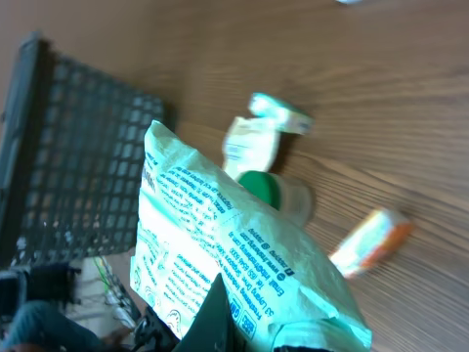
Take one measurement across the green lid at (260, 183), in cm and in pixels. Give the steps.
Actual size ≈ 5.1 cm
Edge pixels: (245, 173), (280, 197)
Apparent size = √((280 - 245)² + (197 - 173)²) = 42 px
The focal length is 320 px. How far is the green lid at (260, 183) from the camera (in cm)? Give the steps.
Depth = focal length × actual size / apparent size = 320 × 5.1 / 42 = 38.9 cm
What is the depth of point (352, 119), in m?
0.383
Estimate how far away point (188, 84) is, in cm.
69.0
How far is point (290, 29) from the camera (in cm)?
48.5
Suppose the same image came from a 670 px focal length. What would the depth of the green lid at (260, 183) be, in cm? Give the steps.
Depth = focal length × actual size / apparent size = 670 × 5.1 / 42 = 81.4 cm
